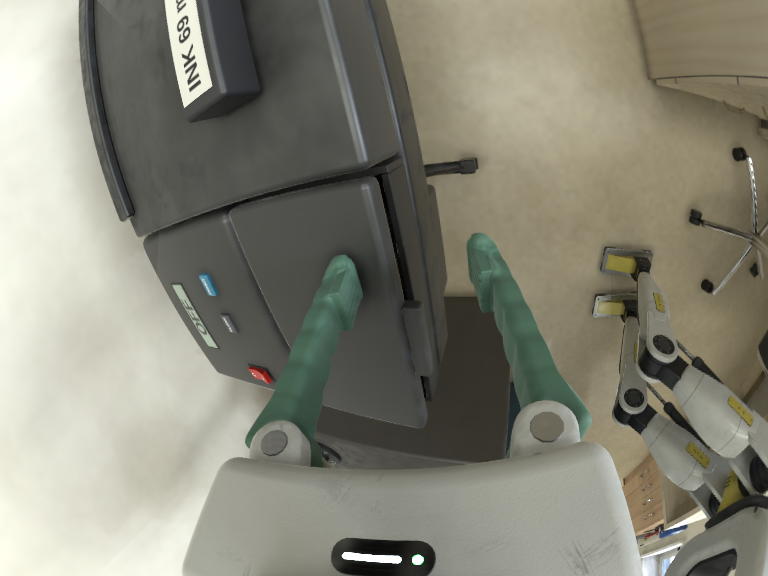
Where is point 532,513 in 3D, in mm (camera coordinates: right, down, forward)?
(27, 41, 36)

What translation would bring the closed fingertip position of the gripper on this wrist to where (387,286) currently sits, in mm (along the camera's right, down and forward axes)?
(-15, 11, 5)

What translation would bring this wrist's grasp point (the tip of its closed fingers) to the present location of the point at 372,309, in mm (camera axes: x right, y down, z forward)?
(-25, 26, 21)

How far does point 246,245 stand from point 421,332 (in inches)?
5.92

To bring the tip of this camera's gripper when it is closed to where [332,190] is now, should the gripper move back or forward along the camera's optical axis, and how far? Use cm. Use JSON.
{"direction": "back", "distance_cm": 1.9}

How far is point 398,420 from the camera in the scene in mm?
272

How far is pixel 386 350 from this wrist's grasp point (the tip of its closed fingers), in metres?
0.072

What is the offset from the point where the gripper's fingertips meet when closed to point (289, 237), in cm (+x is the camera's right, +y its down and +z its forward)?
(-8.2, -2.3, 1.3)

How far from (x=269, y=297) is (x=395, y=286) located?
0.118 meters

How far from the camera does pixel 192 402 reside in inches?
30.17

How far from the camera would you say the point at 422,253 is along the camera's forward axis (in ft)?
0.836

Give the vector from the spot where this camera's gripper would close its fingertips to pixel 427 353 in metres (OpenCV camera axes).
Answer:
(0.015, 0.060, 0.033)

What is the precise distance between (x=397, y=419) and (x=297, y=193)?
22.8 cm

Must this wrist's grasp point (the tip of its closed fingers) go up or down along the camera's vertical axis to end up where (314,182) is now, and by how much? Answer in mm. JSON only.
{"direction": "up", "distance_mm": 65}

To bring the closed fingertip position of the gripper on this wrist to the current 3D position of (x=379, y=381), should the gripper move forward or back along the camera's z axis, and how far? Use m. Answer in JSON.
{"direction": "forward", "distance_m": 0.067}

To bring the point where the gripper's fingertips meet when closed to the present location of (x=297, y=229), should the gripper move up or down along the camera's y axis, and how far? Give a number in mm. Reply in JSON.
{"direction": "up", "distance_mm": 27}

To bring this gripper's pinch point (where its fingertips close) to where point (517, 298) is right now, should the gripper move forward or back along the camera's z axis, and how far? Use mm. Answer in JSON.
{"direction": "back", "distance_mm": 64}

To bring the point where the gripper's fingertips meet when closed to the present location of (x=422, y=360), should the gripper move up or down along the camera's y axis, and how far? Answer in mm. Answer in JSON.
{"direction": "down", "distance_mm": 66}

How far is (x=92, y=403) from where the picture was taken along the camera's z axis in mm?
440

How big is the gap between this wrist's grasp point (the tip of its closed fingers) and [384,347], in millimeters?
70
